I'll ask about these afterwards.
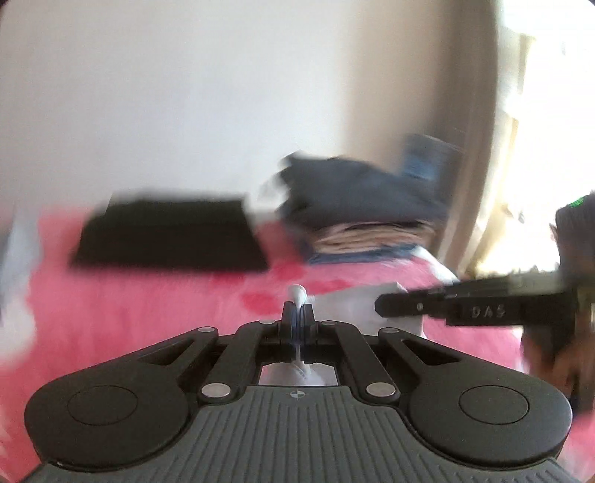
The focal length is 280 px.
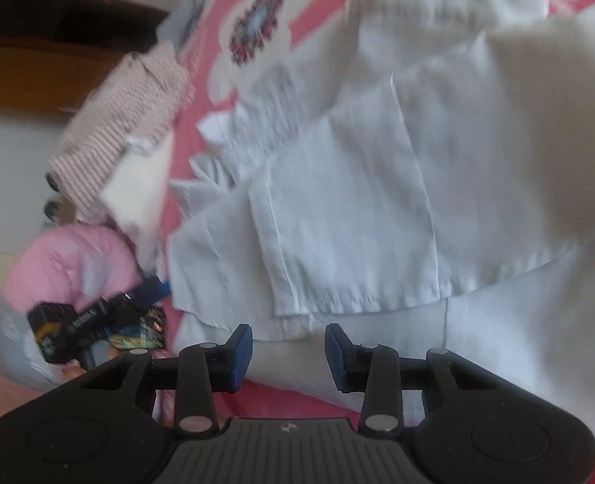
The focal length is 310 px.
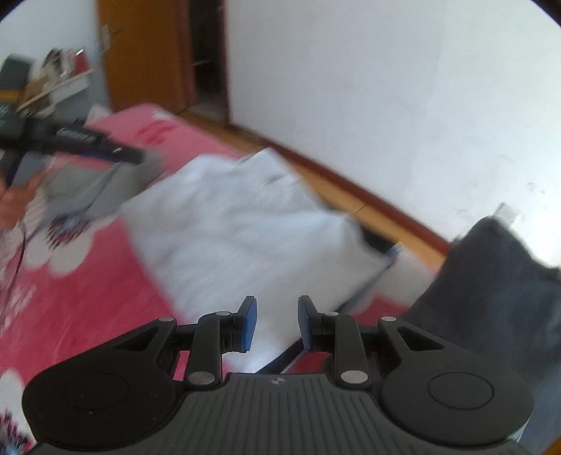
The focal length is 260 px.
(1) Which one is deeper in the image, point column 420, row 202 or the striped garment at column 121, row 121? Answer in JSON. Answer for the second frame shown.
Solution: {"answer": "striped garment at column 121, row 121"}
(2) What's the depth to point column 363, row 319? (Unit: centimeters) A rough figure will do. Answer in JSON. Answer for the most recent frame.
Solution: {"answer_cm": 28}
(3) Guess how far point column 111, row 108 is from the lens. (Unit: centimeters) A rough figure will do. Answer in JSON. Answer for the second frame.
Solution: {"answer_cm": 47}
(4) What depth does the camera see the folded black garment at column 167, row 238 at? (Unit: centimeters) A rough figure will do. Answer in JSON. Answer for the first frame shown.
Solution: {"answer_cm": 37}
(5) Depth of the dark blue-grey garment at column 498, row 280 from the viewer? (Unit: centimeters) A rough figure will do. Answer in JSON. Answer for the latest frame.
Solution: {"answer_cm": 18}
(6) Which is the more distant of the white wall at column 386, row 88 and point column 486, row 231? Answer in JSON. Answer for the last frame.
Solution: {"answer": "white wall at column 386, row 88"}
